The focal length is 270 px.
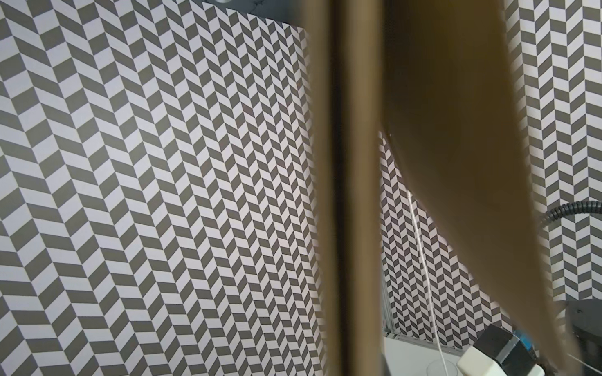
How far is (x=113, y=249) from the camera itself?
488 millimetres

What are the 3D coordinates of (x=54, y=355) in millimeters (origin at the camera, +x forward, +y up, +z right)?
(441, -218, -333)

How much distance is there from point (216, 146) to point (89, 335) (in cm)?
34.6

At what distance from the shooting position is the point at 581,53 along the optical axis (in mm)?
420

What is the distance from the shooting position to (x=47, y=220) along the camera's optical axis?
44.3 centimetres

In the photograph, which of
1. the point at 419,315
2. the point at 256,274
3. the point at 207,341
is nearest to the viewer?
the point at 207,341

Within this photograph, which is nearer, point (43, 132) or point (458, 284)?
point (43, 132)

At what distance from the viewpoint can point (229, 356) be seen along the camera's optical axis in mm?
589

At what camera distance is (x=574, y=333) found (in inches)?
7.55

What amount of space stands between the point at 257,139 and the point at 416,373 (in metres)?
0.699

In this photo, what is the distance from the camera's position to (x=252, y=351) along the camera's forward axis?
0.620 meters

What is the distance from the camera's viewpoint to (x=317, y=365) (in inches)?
28.74

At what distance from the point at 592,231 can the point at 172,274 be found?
32.39 inches

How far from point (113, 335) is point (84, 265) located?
11.3cm

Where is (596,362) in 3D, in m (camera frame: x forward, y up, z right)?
(0.174, -0.134, 0.241)

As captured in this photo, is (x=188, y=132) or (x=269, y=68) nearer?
(x=188, y=132)

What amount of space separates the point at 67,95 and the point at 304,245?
50.3cm

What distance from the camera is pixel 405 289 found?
32.32 inches

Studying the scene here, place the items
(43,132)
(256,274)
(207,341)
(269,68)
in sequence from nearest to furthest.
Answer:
(43,132) → (207,341) → (256,274) → (269,68)

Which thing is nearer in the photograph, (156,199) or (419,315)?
(156,199)

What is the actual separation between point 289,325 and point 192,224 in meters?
0.332

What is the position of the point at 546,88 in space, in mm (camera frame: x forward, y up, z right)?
(463, 185, 476)

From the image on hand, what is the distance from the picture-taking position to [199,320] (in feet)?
1.846
